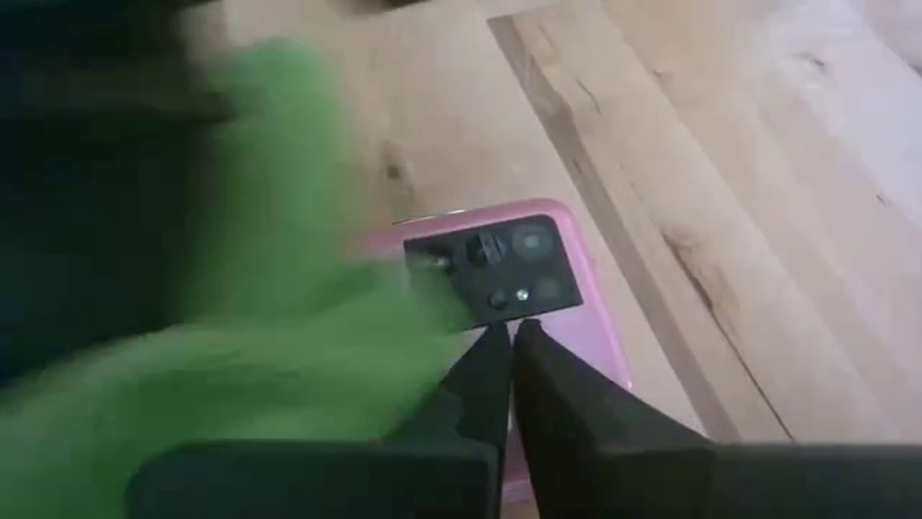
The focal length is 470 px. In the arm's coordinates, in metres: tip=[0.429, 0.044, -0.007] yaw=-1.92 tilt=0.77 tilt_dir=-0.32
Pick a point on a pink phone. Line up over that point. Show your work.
Pink phone: pixel (540, 310)
Spot straight below the gripper: (508, 342)
Error right in the image ~ 0.007 m
Error up in the image ~ 0.005 m
Image right, in the arm's axes = (cos(yaw), sin(yaw)) = (cos(-1.92), sin(-1.92)) = (-0.342, -0.940)
Image up, in the arm's axes = (-sin(yaw), cos(yaw)) = (0.940, -0.342)
Move = error right * image right + error up * image up = 0.007 * (-0.342, -0.940) + 0.005 * (0.940, -0.342) = (0.002, -0.008) m
New position = tip + move = (0.429, 0.044) + (0.002, -0.008) = (0.431, 0.036) m
Distance to move = sqrt(0.002**2 + (-0.008)**2) = 0.008 m
Lined up already (within 0.02 m)? 0.008 < 0.02, so yes
